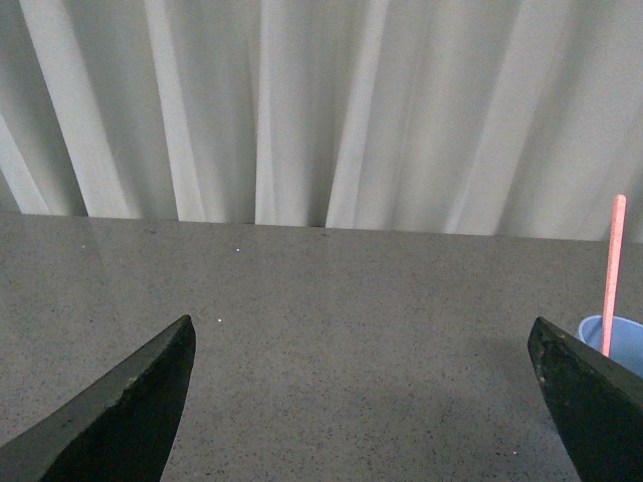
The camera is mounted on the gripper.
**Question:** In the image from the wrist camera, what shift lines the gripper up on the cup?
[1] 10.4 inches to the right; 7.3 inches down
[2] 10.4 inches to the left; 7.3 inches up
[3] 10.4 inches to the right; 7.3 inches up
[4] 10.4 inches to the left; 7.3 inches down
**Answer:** 1

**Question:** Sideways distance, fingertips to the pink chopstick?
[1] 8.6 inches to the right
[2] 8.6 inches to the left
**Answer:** 1

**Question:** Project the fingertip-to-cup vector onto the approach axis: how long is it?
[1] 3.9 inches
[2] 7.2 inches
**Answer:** 2

